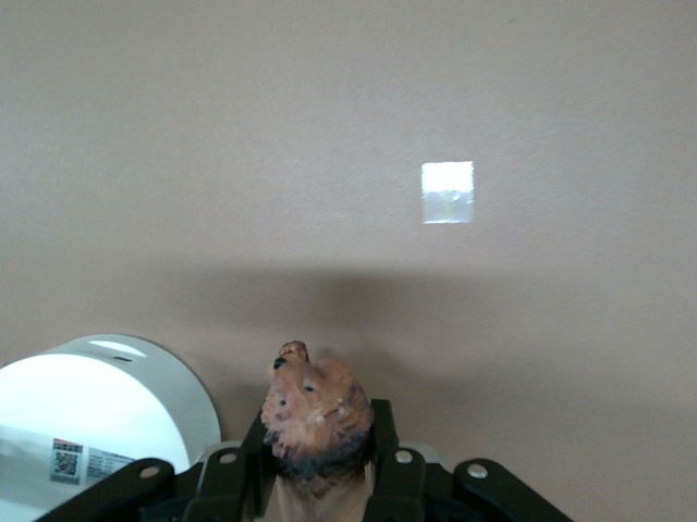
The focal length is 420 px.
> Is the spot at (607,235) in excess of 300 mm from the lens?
No.
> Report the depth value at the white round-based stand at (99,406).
19.2 cm or so.
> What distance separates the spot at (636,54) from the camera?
Roughly 19.6 cm from the viewpoint.
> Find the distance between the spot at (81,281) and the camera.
Looks like 22.2 cm.
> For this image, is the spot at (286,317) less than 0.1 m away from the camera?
No.
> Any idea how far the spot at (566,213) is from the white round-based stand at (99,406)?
Roughly 23.8 cm.
